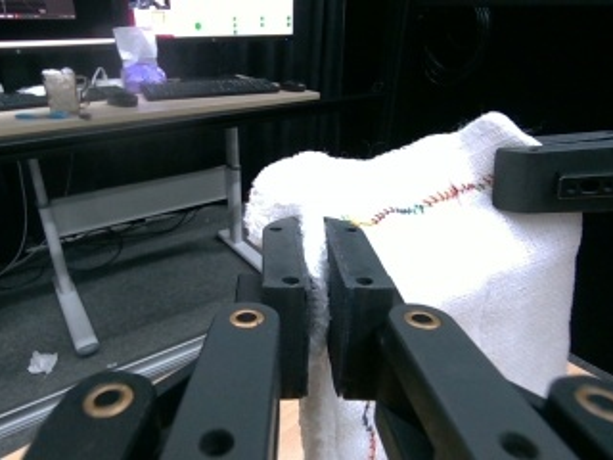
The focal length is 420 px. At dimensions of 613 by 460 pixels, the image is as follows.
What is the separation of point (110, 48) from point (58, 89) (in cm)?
43.7

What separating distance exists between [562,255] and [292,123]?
231.3cm

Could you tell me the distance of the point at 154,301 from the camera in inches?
60.71

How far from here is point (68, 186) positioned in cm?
164.2

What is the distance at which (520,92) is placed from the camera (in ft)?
3.989

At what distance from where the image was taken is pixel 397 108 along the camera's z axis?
139.8 cm

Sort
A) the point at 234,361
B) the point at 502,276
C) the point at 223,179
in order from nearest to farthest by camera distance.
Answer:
the point at 234,361
the point at 502,276
the point at 223,179

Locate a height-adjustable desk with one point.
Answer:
[140,110]

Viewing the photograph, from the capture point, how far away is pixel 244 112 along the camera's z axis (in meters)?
1.148

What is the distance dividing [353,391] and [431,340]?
2.5 cm

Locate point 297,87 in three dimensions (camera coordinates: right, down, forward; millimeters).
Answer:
(-33, -487, 1423)

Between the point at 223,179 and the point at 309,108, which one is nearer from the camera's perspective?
the point at 309,108

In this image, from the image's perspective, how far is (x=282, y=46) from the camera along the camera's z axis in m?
2.142

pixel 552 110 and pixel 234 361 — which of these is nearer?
pixel 234 361

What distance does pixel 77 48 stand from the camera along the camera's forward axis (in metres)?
1.297

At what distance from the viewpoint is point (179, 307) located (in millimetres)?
1522

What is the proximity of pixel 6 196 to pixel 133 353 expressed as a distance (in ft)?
2.922

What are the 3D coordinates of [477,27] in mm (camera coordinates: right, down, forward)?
(497, -591, 1259)
